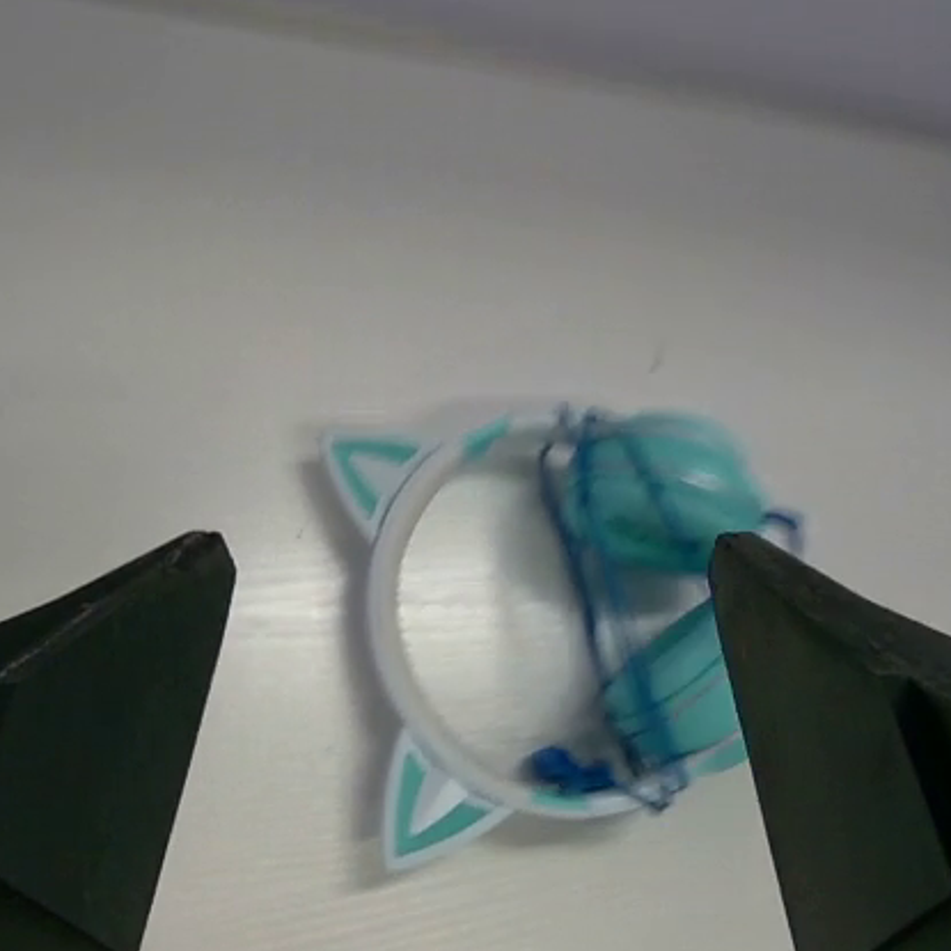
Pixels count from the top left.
**Estimate how far the teal cat-ear fin at column 370, row 461 sits to the left or right of the gripper tips.**
Left 54 mm.

**Is the teal ear-shaped fin at column 431, row 814 positioned to the left or right of the gripper in this frame?**
Left.

**how much further does the gripper need to advance to be level with the teal cat-ear fin at column 370, row 461**
174 mm.

**How far must the jaws travel forward to reach the level of the teal ear-shaped fin at column 431, row 814?**
29 mm.

